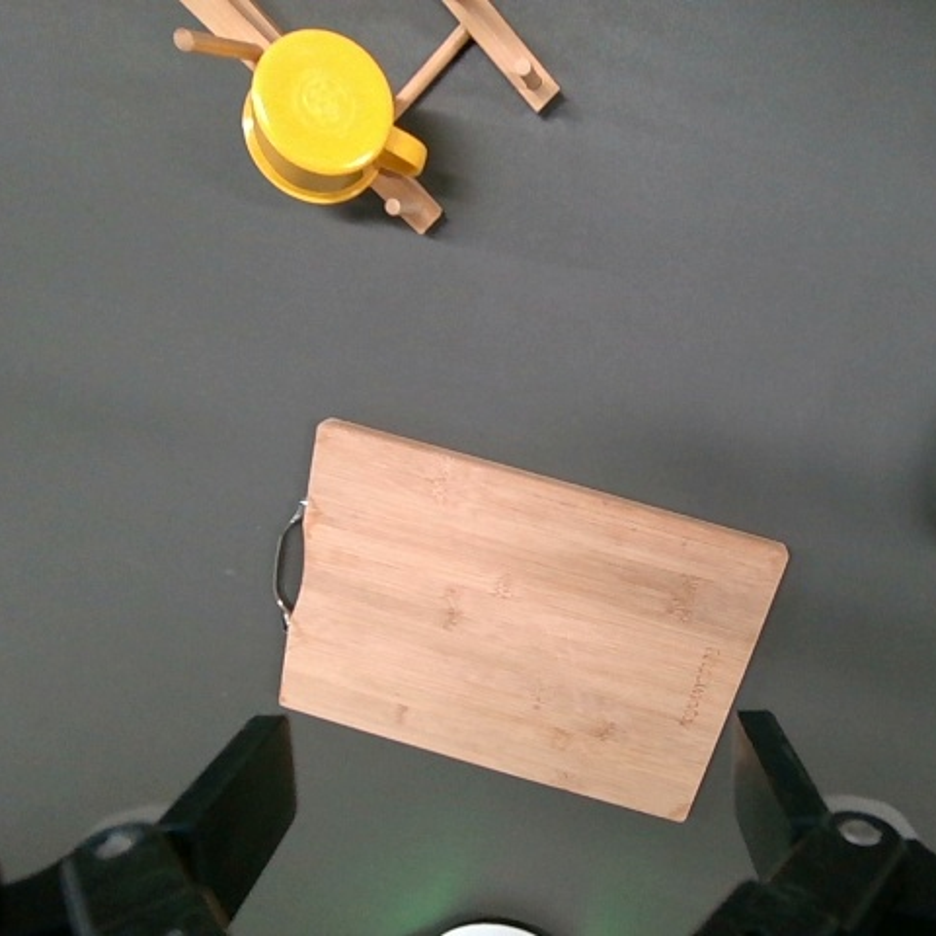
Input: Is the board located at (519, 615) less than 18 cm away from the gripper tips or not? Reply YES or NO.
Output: NO
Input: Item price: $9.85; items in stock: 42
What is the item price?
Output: $9.85
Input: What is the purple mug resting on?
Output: The mug is yellow, and it's on a wooden rack.
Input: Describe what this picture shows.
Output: A wooden cutting board with a metal handle lies on a dark grey surface between two black gripper fingers, with a yellow mug upside down on a wooden rack at the top.
